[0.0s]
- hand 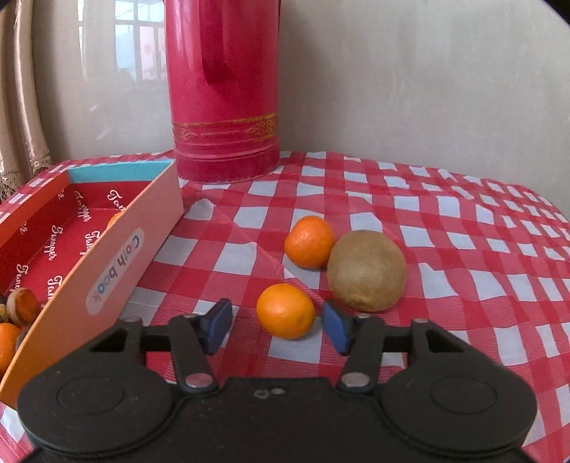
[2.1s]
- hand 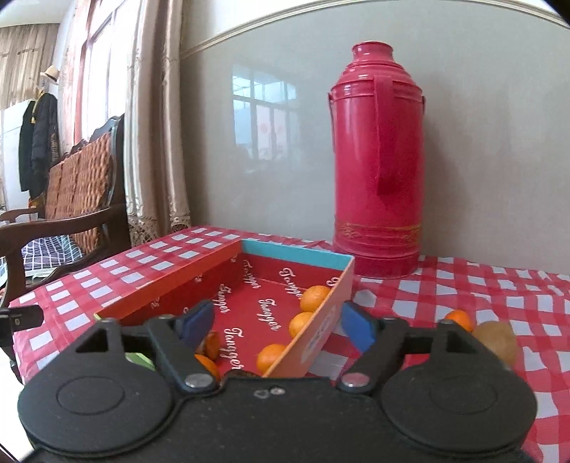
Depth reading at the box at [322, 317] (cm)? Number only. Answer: 21.0
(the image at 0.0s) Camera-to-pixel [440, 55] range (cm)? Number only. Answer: 27.4
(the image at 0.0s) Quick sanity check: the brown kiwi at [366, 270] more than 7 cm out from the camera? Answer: Yes
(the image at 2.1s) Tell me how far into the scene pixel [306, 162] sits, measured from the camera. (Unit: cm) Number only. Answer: 53.7
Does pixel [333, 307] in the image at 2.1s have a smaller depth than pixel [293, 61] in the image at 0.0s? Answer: Yes
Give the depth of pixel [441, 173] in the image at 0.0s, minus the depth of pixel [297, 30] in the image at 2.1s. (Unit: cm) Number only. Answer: -9.7
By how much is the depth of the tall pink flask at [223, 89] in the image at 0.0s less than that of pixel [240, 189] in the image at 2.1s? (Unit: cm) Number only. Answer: 40.6
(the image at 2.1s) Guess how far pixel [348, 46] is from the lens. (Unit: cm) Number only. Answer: 41.1
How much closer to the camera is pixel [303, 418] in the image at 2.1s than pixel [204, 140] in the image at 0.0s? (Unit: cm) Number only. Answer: 23.5
